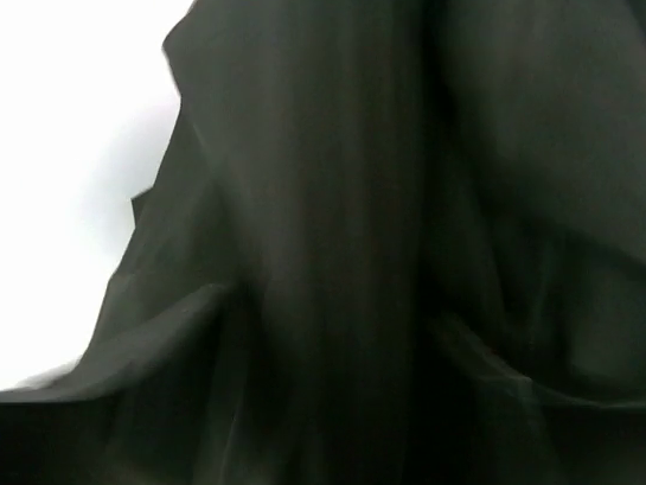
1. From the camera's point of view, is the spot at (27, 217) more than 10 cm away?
Yes.
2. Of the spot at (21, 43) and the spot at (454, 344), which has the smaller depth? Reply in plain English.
Of the spot at (21, 43) and the spot at (454, 344), nearest the camera position is the spot at (454, 344).
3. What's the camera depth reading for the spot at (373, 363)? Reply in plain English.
The spot at (373, 363) sits 10.6 cm from the camera.
